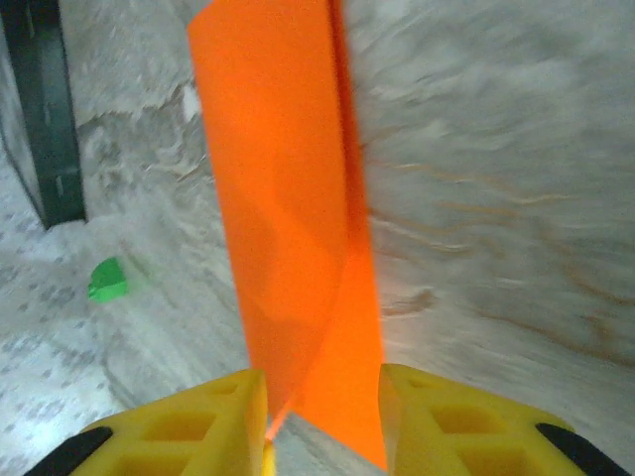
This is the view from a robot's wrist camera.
(1) How far ahead of your fingertips is the orange paper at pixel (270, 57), counting only the way the gripper faces?
(a) 3 cm
(b) 6 cm
(c) 4 cm
(d) 9 cm
Solution: d
(2) Tell me the horizontal and vertical moves to align the end effector with the orange paper.
(a) 2 cm to the left, 7 cm up
(b) 2 cm to the left, 7 cm down
Solution: a
(3) To get my fingers lined up with the green block, which way and how far do I move sideways?
(a) 21 cm to the right
(b) 21 cm to the left
Solution: b
